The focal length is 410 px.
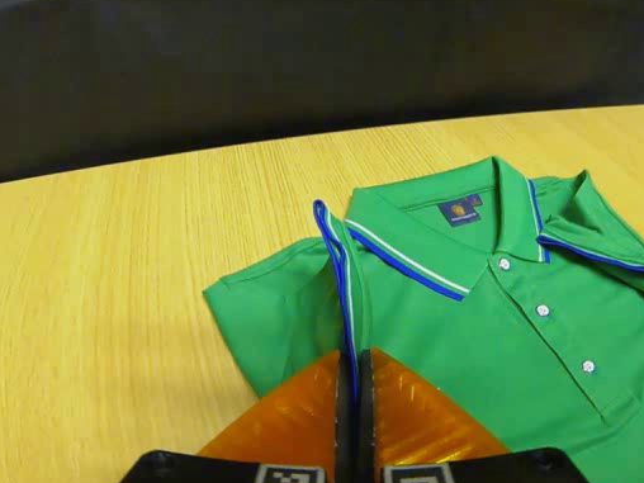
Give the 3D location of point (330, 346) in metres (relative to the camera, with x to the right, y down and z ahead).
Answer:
(0.003, 0.061, 0.201)

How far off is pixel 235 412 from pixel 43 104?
1.026 feet

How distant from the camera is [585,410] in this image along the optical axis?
171mm

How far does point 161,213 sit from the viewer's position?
0.947ft

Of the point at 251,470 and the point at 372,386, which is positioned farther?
the point at 372,386

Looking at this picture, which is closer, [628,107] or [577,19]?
[577,19]

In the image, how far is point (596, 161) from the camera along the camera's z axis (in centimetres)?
34.9

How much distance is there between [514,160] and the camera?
34.6cm

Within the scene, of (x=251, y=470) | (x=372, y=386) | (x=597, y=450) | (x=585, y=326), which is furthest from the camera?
(x=585, y=326)

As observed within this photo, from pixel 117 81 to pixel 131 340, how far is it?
0.759 feet

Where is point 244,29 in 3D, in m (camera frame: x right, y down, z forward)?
(-0.066, -0.186, 0.276)

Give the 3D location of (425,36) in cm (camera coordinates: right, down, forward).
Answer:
(9.2, -21.0, 31.6)

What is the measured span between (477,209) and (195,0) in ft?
0.94

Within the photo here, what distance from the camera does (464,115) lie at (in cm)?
41.2

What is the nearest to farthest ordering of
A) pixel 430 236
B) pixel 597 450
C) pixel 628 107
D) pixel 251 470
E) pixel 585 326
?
1. pixel 251 470
2. pixel 597 450
3. pixel 585 326
4. pixel 430 236
5. pixel 628 107

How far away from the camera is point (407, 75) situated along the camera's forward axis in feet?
1.15

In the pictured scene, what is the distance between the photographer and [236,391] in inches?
7.63

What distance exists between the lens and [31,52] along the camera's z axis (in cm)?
23.2

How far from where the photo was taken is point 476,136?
0.38 meters

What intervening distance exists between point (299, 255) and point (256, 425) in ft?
0.54

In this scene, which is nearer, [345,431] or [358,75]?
[345,431]

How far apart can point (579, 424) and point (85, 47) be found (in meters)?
0.44

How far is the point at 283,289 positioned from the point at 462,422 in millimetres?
157
